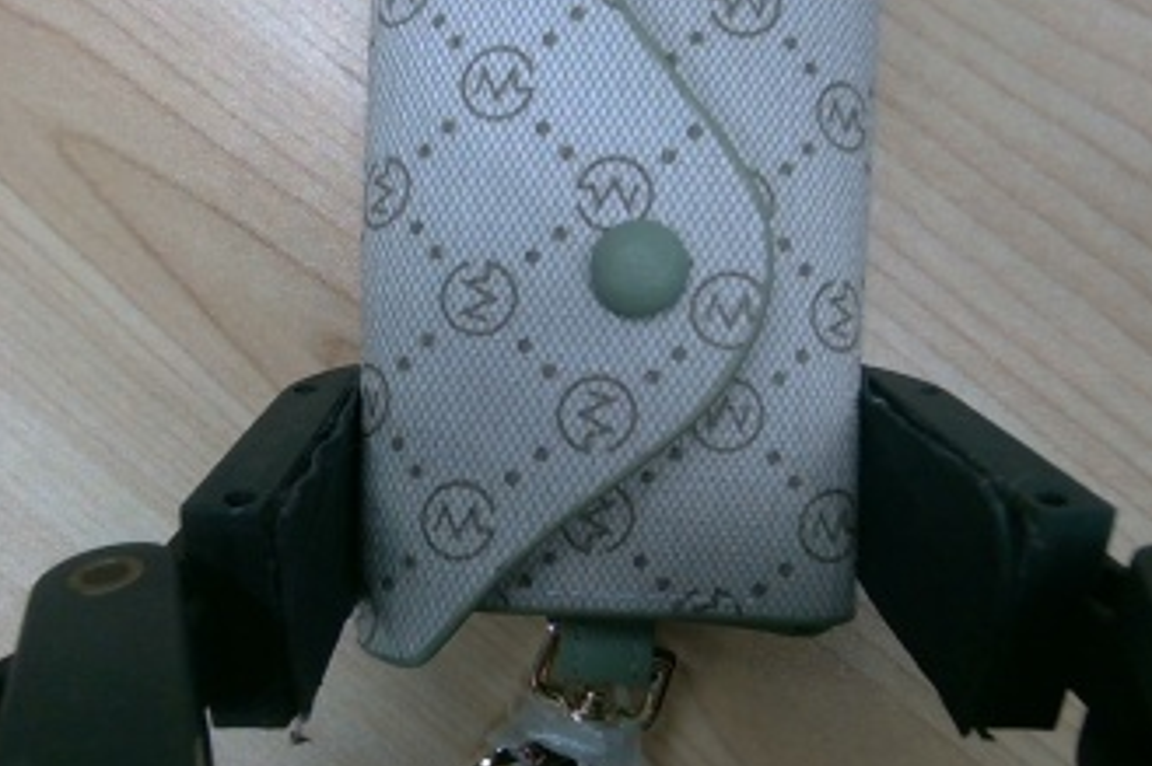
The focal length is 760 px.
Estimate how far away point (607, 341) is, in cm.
7.6
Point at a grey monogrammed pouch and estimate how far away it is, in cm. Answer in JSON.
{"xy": [621, 85], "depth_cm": 7.5}
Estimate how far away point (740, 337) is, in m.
0.075
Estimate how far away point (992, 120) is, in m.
0.112
